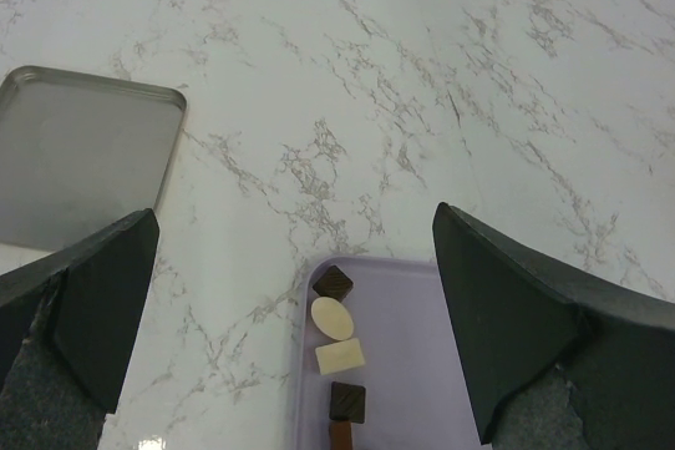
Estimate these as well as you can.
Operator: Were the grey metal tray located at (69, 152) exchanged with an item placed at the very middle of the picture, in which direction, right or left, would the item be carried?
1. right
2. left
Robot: 2.
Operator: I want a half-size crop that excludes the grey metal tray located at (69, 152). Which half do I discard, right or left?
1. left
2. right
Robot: 1.
